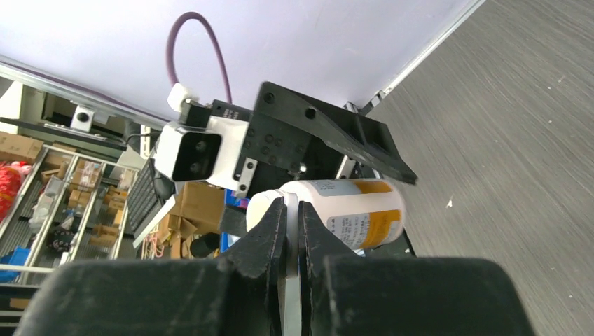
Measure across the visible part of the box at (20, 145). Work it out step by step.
Real span ≈ 28.8 cm
Opposite edges: (18, 160), (22, 136)
Span in pixels = √((22 − 18)² + (160 − 136)²) = 24 px
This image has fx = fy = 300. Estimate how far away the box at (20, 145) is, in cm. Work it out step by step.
Distance = focal length × real span / span in pixels = 300 × 28.8 / 24 = 360.0 cm
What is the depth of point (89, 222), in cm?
357.8
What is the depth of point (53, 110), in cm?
379.5
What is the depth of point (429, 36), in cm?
72.1
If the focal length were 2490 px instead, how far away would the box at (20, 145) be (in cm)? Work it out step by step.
Distance = focal length × real span / span in pixels = 2490 × 28.8 / 24 = 2988.0 cm
